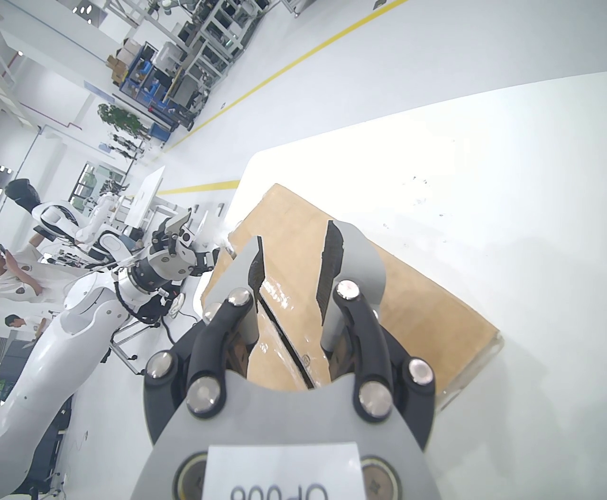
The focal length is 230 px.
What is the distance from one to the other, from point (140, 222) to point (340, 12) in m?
2.746

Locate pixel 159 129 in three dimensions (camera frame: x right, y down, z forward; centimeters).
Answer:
(-361.7, -285.2, 580.3)

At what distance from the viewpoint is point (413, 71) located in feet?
4.147

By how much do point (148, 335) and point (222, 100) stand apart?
12.164 ft

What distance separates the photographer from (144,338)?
2.466 meters

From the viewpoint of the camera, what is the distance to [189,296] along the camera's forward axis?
6.988ft

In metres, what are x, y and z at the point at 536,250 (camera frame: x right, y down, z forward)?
(0.271, 0.014, 0.235)

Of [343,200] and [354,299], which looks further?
[343,200]

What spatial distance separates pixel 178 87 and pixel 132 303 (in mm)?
5830

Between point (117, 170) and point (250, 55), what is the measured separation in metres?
5.480

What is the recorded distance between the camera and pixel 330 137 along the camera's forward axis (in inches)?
22.01

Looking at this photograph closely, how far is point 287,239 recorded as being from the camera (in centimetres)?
27.3

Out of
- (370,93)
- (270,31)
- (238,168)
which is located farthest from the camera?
(270,31)

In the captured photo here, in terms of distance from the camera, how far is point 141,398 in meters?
2.061

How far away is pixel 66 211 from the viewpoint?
164.1 centimetres

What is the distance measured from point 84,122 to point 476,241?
8.847m

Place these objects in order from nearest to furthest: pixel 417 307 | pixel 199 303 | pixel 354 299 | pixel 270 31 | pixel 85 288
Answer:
pixel 354 299, pixel 417 307, pixel 85 288, pixel 199 303, pixel 270 31

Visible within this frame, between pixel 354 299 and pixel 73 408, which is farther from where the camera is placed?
pixel 73 408

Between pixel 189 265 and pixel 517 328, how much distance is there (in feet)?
1.480

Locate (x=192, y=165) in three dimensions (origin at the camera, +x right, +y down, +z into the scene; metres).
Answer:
(-1.656, -1.149, 3.555)

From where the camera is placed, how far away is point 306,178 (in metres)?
0.570

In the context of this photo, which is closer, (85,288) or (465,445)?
(465,445)

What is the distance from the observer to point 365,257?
10.2 centimetres
